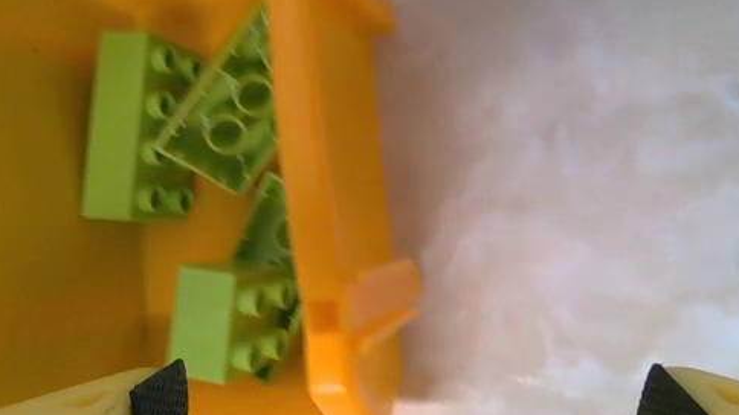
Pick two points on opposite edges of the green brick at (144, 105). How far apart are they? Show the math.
True span ≈ 6.3 cm
Endpoints: (136, 220), (149, 34)
Span in the image = √((149 - 136)² + (220 - 34)²) = 186 px
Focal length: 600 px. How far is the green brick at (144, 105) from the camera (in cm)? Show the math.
Distance = focal length × true span / span in the image = 600 × 6.3 / 186 = 20.3 cm
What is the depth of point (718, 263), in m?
0.176
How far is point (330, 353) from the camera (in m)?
0.127
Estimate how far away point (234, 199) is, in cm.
22.1
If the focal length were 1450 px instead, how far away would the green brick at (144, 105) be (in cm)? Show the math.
Distance = focal length × true span / span in the image = 1450 × 6.3 / 186 = 49.1 cm
